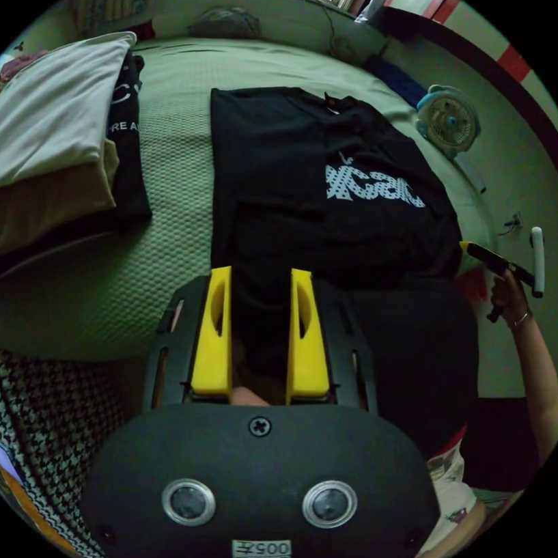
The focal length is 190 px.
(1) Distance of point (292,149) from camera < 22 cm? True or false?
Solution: false
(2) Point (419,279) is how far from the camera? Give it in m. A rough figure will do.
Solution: 0.34 m
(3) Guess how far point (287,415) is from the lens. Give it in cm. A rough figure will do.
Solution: 5 cm
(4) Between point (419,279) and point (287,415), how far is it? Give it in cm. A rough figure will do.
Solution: 41 cm
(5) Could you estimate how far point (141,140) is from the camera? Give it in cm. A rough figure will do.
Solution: 22 cm
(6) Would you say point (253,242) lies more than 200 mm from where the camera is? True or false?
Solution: true
